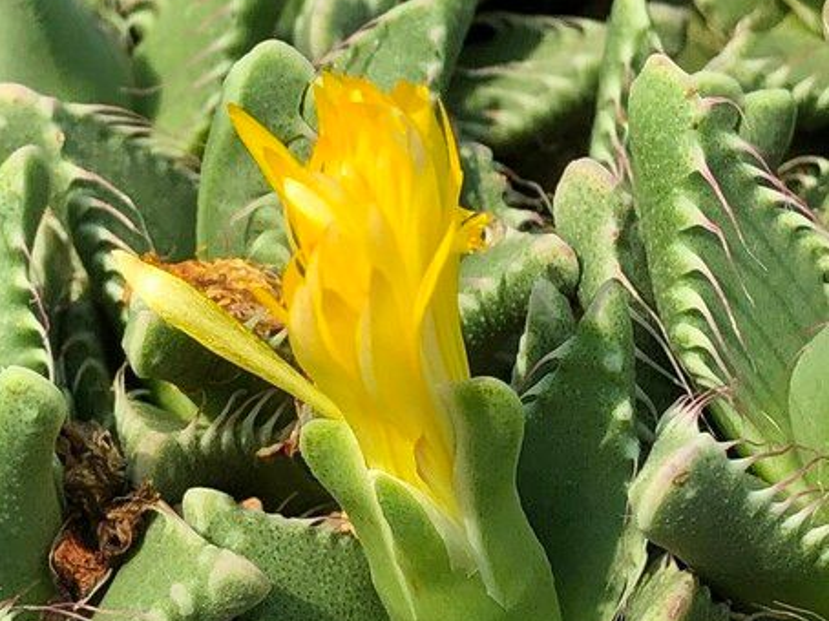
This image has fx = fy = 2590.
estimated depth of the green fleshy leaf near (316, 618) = 0.201 m.
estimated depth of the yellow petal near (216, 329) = 0.189 m.
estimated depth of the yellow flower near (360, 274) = 0.179 m.
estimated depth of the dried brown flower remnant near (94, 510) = 0.208 m.
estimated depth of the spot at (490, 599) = 0.190 m.
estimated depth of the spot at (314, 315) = 0.181 m.
